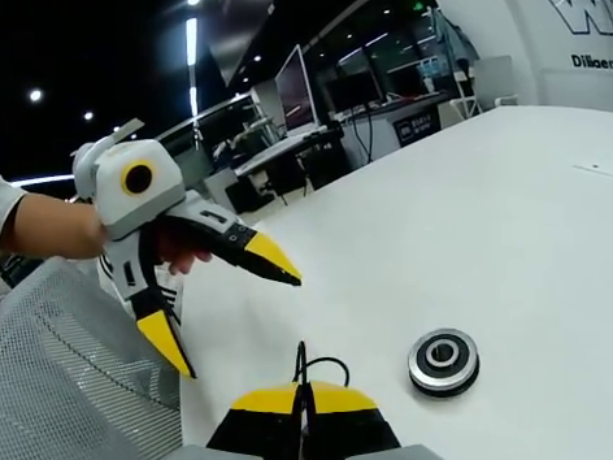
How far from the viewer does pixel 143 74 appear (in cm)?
271.6

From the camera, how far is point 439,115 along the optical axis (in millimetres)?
1849

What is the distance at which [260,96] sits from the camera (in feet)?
14.716

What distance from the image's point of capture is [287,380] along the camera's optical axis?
18.2cm

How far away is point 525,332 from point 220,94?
16.720ft

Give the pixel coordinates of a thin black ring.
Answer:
(301, 363)

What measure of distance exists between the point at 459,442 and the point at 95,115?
174.00 inches

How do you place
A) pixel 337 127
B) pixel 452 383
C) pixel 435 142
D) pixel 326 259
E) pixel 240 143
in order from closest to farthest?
1. pixel 452 383
2. pixel 326 259
3. pixel 435 142
4. pixel 337 127
5. pixel 240 143

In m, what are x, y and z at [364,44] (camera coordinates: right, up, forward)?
(0.845, 2.662, 3.228)

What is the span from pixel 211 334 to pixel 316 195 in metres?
0.383

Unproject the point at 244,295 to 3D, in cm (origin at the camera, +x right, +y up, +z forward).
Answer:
(-7.5, -8.0, 32.4)

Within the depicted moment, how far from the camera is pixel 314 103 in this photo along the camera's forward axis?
25.39 inches

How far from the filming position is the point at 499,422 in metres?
0.089

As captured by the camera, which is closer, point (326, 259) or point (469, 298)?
point (469, 298)

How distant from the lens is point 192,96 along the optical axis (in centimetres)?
381.8

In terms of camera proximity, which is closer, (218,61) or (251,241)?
(251,241)

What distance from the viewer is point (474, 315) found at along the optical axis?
16.3cm

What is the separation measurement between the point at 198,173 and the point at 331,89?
8.727 ft
